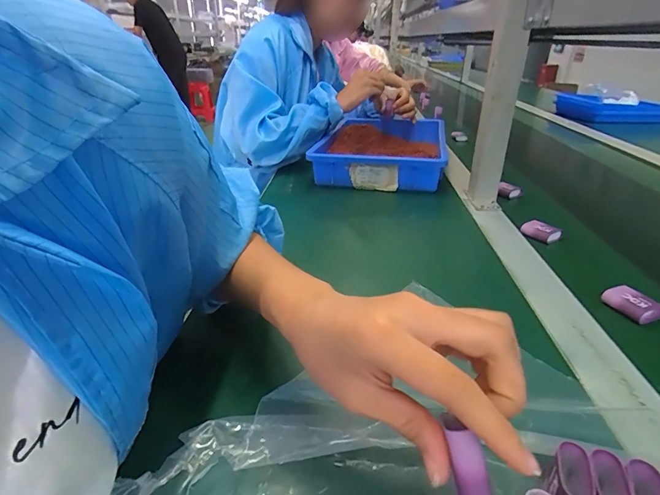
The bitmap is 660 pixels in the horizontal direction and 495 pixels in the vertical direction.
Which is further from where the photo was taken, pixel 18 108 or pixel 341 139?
pixel 341 139

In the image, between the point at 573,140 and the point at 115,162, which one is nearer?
the point at 115,162

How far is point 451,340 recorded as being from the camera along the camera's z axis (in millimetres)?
185

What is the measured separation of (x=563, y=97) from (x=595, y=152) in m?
0.397

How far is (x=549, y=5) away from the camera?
1.743ft

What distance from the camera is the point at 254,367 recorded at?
33.3 cm

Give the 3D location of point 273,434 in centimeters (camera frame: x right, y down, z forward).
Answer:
(-3.7, 12.3, 26.1)

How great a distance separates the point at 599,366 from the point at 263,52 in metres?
0.768

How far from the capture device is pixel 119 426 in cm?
19.9

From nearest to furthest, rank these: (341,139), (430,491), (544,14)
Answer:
(430,491)
(544,14)
(341,139)

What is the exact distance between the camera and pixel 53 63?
0.141 m

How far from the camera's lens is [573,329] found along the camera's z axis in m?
0.370

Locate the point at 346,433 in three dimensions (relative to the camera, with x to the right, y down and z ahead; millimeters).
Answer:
(11, 122, 259)

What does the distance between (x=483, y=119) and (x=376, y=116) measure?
0.440 m

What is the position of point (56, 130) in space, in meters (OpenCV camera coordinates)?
(-0.099, -0.042, 0.143)

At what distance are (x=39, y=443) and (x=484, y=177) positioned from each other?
74.6 centimetres

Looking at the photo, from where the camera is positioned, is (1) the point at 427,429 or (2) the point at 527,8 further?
(2) the point at 527,8

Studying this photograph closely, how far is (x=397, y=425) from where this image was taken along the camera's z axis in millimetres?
197

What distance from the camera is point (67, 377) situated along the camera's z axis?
17.0 cm

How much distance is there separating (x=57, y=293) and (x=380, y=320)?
138 millimetres

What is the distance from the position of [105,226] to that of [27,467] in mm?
106

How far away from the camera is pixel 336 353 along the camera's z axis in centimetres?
20.7

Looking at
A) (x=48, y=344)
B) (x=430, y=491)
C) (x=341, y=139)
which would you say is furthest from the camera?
(x=341, y=139)
